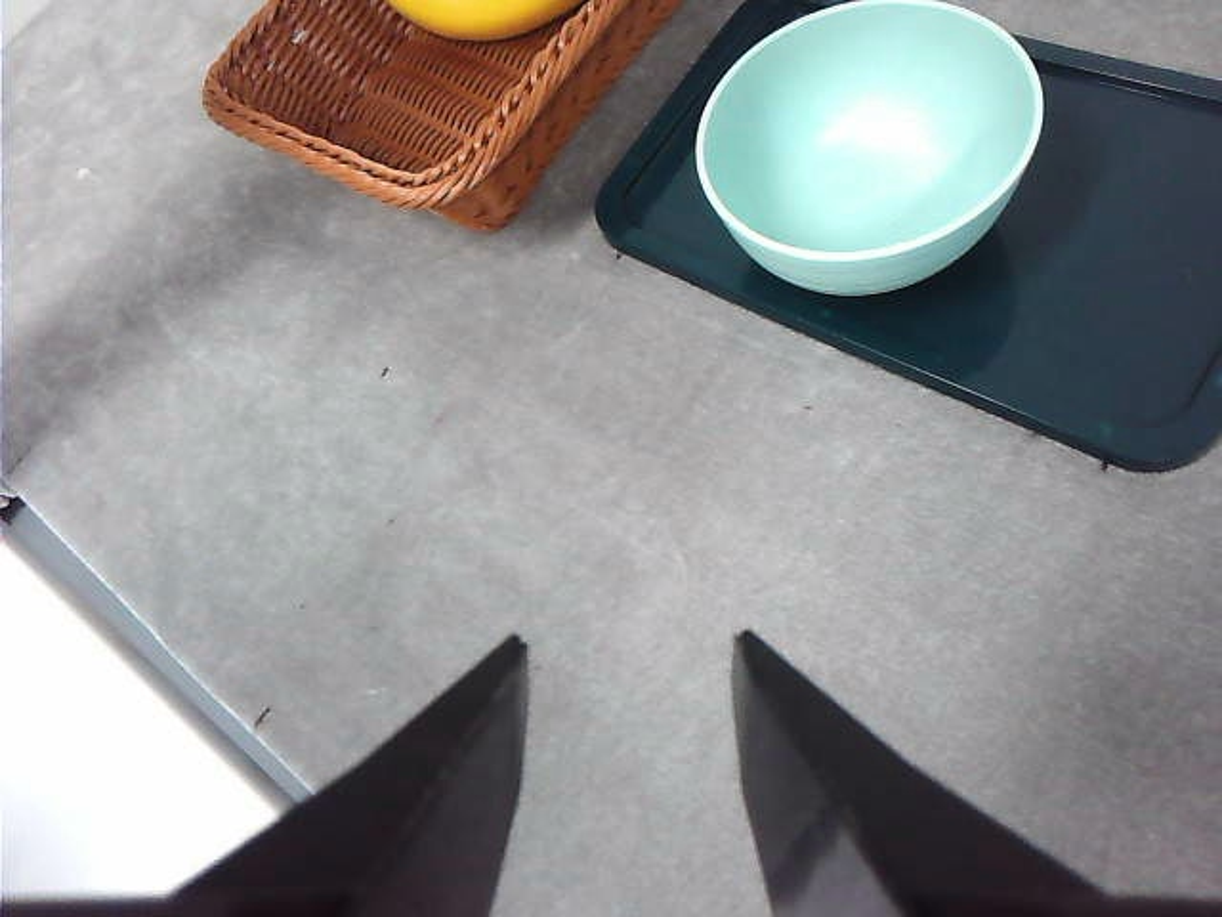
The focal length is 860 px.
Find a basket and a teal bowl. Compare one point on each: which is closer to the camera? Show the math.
Basket: at (426, 123), depth ≈ 46.0 cm
Teal bowl: at (867, 142), depth ≈ 36.8 cm
Compare the depths: 36.8 < 46.0
Closer to the camera: teal bowl
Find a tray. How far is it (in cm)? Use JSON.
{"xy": [1075, 325], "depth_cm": 31.6}
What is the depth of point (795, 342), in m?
0.35
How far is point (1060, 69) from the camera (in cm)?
36.7
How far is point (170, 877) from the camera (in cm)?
33.2
